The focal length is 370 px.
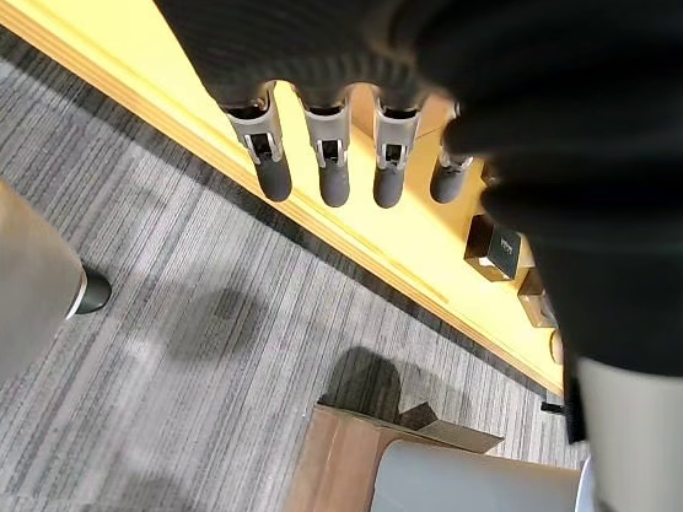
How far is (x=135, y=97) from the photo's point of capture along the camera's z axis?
1.328 ft

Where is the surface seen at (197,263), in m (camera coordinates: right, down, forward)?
(-0.213, 0.011, 0.553)

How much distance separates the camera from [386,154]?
0.14 m

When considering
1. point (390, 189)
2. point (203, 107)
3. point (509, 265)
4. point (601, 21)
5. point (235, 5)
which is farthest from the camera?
point (509, 265)

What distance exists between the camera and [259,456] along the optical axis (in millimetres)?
575

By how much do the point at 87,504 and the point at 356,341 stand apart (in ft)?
1.51

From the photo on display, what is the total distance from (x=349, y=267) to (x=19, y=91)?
21.27 inches

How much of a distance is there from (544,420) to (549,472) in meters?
1.00

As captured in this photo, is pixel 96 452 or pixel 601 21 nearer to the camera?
pixel 601 21

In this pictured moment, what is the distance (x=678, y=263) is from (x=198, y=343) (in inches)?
22.51

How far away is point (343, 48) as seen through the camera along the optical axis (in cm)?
6.6

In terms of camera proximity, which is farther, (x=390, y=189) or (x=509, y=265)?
(x=509, y=265)

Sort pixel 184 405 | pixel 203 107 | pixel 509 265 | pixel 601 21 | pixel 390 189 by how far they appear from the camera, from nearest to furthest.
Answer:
pixel 601 21, pixel 390 189, pixel 203 107, pixel 184 405, pixel 509 265

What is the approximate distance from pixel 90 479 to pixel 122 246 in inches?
11.31

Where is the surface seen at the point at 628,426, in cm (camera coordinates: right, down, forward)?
(3.9, 2.3, 4.8)

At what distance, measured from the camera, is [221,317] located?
566 mm

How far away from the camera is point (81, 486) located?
439 mm

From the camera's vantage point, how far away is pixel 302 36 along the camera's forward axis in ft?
0.21

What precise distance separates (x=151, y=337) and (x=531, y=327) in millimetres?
746

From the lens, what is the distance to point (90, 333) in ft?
1.53

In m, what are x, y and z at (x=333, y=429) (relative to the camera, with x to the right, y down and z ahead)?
(-0.012, 0.291, 0.609)

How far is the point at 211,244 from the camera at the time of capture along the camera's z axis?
571mm

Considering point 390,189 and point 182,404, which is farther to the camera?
point 182,404
